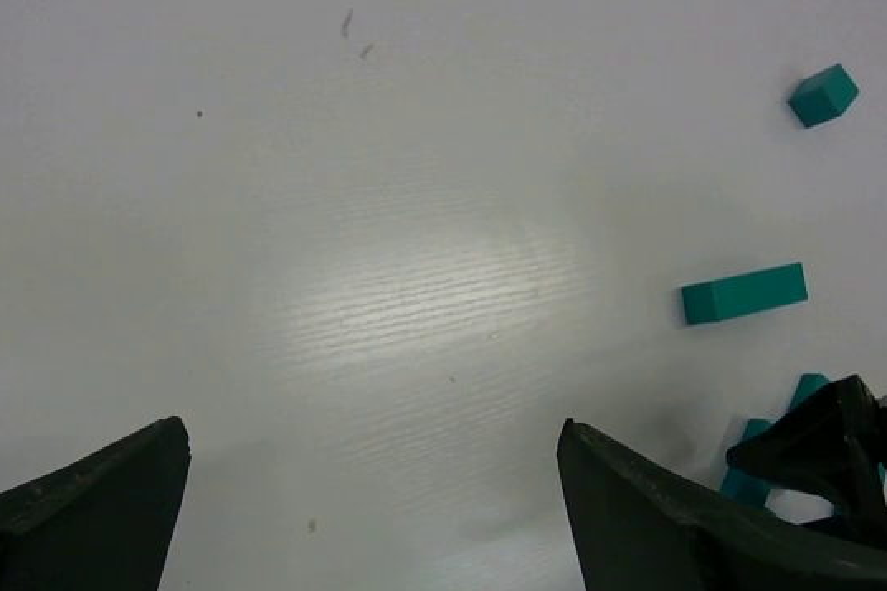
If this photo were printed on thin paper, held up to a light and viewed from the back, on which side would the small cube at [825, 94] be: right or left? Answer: Left.
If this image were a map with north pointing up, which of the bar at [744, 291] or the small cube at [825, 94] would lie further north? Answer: The small cube.
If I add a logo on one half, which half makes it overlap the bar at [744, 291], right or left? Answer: Right.
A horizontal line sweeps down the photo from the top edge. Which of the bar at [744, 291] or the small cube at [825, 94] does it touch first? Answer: The small cube.
